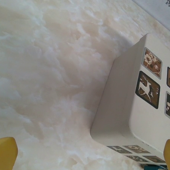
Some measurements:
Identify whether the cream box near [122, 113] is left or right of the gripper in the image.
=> right
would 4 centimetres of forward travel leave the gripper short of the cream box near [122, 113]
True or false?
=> true
